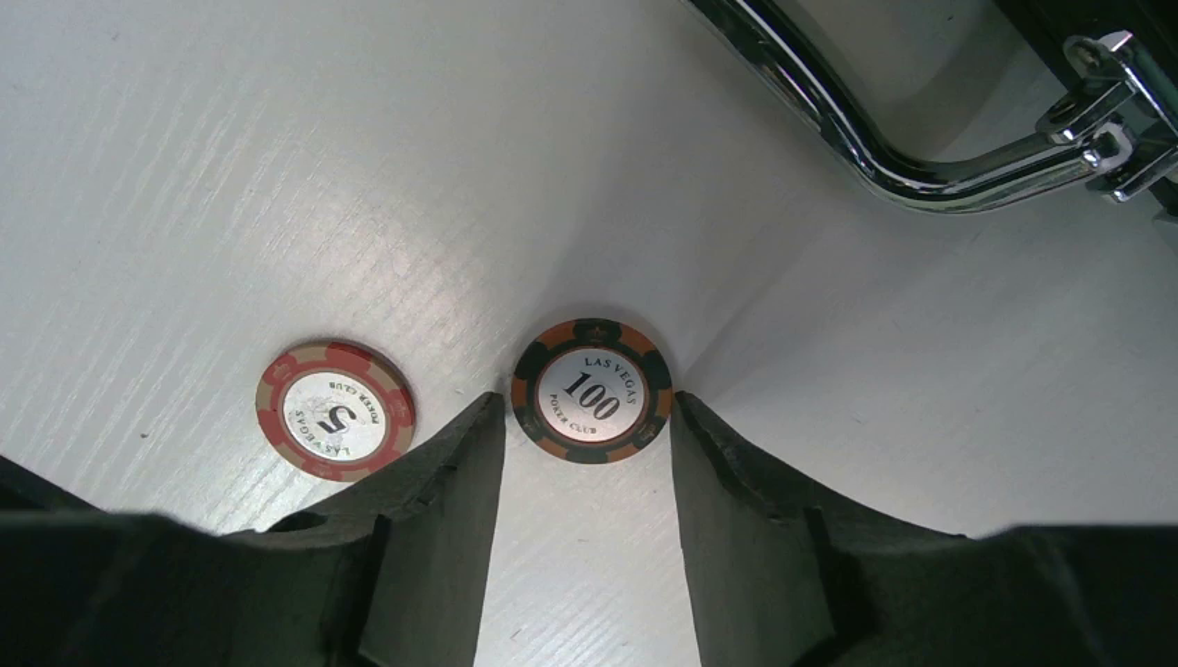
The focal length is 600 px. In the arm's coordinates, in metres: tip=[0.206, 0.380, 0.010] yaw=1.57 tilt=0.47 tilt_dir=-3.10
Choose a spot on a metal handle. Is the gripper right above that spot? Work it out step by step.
Metal handle: at (1081, 146)
Going straight down, the gripper lands at: (587, 397)
Gap right in the picture ≈ 0.083 m
Gap up in the picture ≈ 0.065 m
Picture right, in the arm's axes = (cos(yaw), sin(yaw)) = (cos(1.57), sin(1.57)) = (0.001, 1.000)
Picture up, in the arm's axes = (-sin(yaw), cos(yaw)) = (-1.000, 0.001)
Move = gap right × picture right + gap up × picture up = 0.083 × (0.001, 1.000) + 0.065 × (-1.000, 0.001) = (-0.065, 0.083) m
New position = tip + move = (0.206, 0.380) + (-0.065, 0.083) = (0.141, 0.463) m
Length of the move = √((-0.065)² + 0.083²) = 0.105 m
Lined up (within 0.02 m)? 0.105 ≥ 0.02, so no
